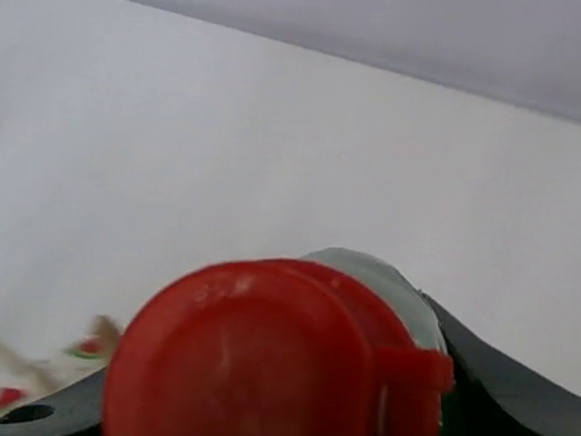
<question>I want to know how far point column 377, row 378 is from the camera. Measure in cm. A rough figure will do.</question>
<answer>7 cm</answer>
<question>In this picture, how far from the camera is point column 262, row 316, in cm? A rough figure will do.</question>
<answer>7 cm</answer>
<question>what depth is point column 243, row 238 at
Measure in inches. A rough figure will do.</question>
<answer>21 in</answer>
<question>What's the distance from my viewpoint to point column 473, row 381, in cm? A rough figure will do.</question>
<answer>9 cm</answer>
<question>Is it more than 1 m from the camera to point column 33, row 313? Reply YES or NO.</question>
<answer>NO</answer>
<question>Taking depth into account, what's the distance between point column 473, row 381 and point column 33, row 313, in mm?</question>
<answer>504 mm</answer>
